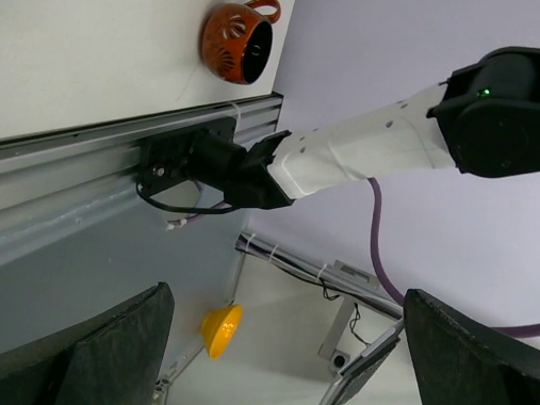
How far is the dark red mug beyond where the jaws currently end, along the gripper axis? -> 36.6 centimeters
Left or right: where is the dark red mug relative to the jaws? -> left
